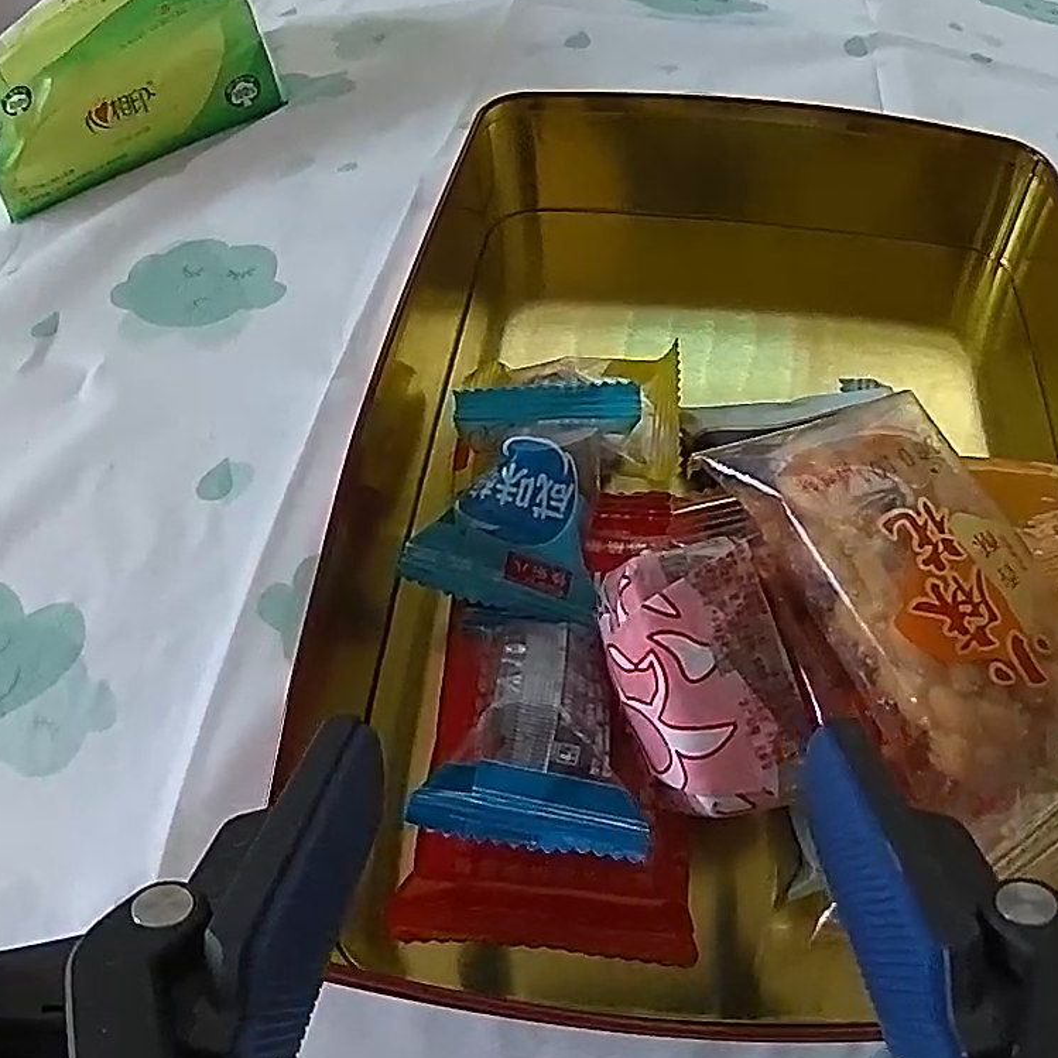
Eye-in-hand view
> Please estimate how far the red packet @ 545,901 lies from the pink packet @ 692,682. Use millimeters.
I get 56 mm.
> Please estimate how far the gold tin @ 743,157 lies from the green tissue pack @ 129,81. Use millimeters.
I get 246 mm.
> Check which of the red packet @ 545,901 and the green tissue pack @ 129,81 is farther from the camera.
That's the green tissue pack.
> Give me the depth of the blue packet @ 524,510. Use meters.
I'd say 0.18 m.
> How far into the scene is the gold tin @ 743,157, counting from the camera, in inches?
I'd say 10 in.
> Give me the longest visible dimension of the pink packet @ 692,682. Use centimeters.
That's around 5 cm.
